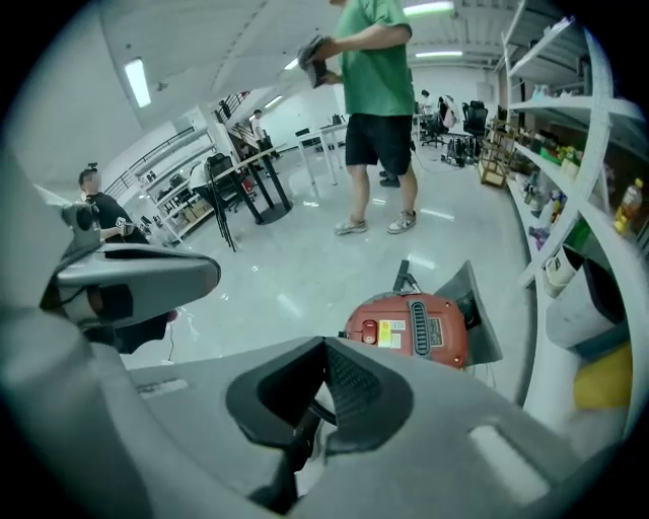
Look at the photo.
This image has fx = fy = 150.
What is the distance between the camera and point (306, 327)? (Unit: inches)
approx. 31.3 inches
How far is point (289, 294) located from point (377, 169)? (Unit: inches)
approx. 89.4 inches
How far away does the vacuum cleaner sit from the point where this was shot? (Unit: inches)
approx. 11.1 inches
